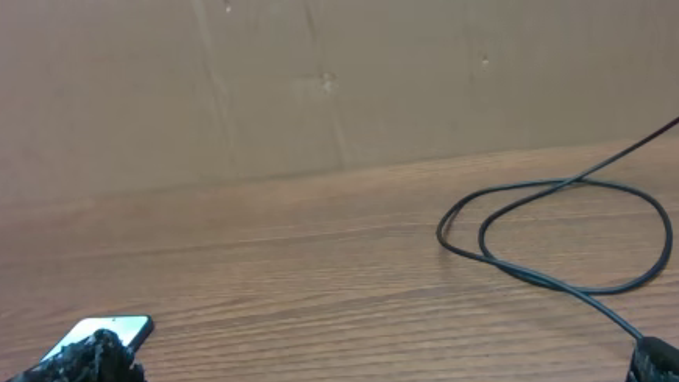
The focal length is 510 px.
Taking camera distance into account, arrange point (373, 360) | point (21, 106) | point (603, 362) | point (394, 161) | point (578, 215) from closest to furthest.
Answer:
point (603, 362) < point (373, 360) < point (578, 215) < point (394, 161) < point (21, 106)

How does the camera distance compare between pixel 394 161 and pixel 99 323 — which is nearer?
pixel 99 323

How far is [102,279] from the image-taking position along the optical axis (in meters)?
0.548

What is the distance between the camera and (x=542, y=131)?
22.41 inches

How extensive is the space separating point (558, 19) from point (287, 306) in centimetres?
39.9

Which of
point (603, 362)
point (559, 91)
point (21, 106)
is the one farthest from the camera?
point (21, 106)

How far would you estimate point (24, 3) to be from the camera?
66.0 cm

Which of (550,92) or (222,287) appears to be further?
(550,92)

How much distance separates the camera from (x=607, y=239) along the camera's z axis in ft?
1.317

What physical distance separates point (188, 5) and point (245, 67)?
96 millimetres

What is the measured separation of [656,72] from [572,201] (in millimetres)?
189

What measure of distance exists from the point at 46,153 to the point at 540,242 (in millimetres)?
686

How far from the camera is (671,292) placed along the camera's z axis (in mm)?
333

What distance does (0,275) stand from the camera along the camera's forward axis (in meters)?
0.619

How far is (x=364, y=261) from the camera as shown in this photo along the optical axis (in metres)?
0.461

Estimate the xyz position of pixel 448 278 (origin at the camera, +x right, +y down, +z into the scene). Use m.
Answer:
(0.090, 0.071, 0.411)

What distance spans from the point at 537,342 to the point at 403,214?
0.216 meters

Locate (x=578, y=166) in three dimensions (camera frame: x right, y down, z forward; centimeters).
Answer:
(25.6, -2.7, 52.1)

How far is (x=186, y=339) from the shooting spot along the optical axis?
16.79 inches

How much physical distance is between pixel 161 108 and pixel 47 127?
0.605 ft

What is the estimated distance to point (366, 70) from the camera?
23.24 inches

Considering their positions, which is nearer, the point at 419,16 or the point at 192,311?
the point at 192,311

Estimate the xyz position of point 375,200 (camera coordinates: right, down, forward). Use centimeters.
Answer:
(4.1, 1.0, 56.2)
